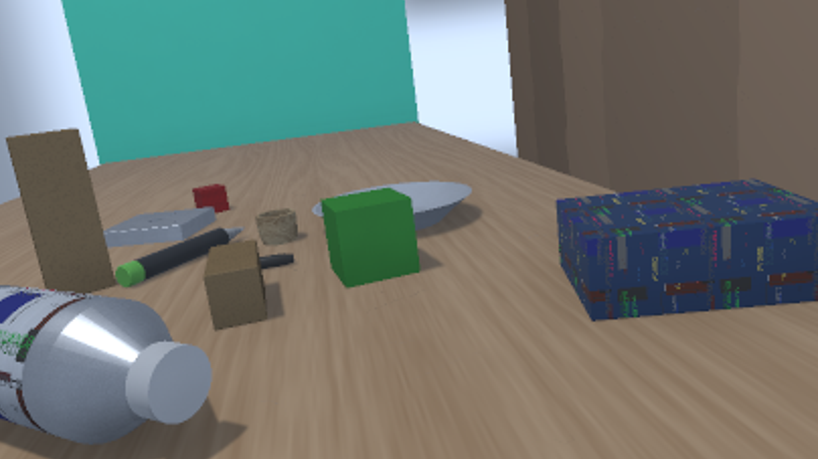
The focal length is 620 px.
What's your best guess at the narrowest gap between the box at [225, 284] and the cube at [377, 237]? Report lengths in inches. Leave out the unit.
2.0

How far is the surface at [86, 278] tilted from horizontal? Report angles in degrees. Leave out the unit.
90

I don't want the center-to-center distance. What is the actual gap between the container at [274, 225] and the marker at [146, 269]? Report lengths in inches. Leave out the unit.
1.1

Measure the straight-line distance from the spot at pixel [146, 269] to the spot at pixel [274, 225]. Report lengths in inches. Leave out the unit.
4.4

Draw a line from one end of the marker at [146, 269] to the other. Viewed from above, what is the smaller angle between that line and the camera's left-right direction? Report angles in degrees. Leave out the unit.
63

